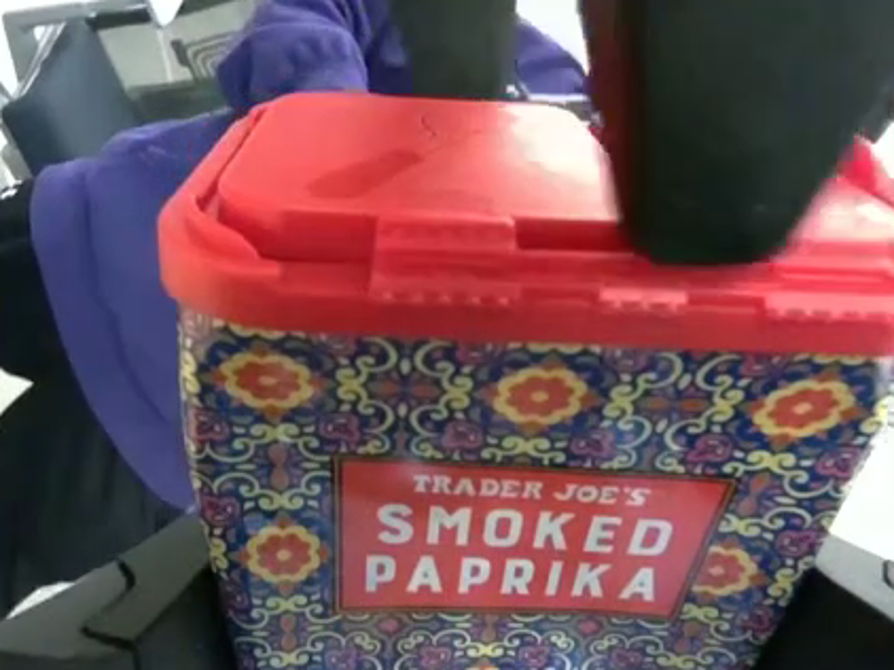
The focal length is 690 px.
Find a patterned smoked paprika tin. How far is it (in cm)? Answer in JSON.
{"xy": [532, 433], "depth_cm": 5.6}
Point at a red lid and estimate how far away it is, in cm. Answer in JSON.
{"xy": [378, 215], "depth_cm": 4.9}
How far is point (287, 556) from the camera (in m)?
0.064
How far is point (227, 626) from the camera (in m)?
0.075
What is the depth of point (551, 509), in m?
0.061
